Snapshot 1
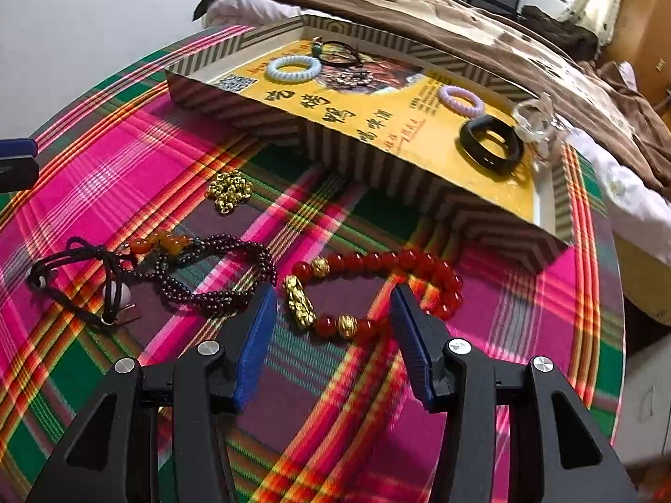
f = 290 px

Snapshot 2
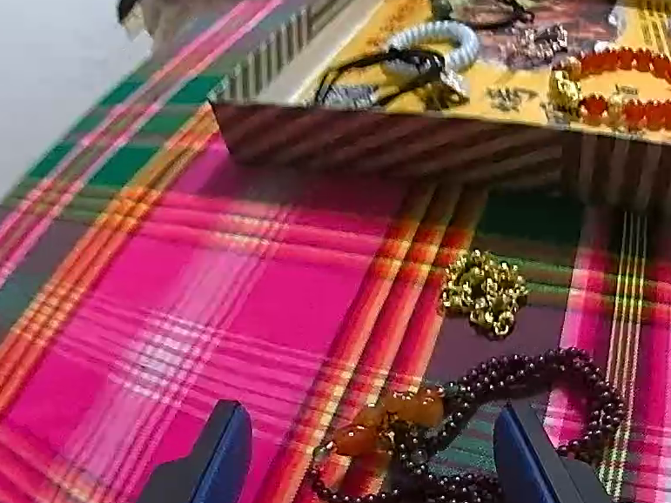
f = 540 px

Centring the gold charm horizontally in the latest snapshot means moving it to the left.
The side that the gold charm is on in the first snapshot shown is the left.
